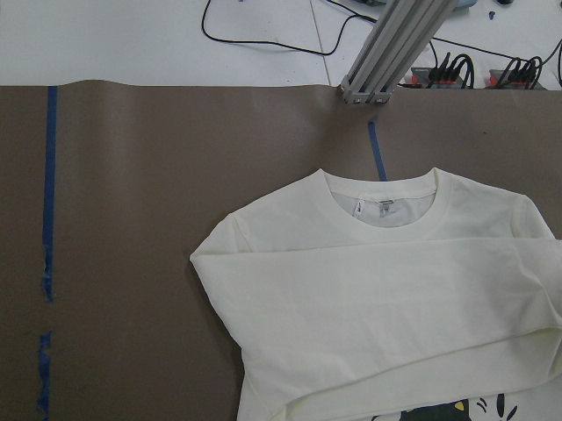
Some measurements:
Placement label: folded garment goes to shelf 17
Let me know the depth of the surface at x=452, y=353.
47.3 cm, roughly.
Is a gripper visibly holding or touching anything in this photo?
No gripper is visible, and nothing is seen being held or touched by one.
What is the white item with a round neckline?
A long-sleeved shirt
please estimate depth for the surface at x=262, y=149
51.6 cm, roughly.
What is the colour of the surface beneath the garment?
The surface beneath the garment is brown.
which one closer to camera, the surface at x=131, y=341 or the surface at x=176, y=160?
Pretty sure it's the surface at x=131, y=341.
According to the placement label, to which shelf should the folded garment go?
Shelf 17
How far back from the lens is the aluminium post at pixel x=386, y=52?
About 48.7 cm from the camera.
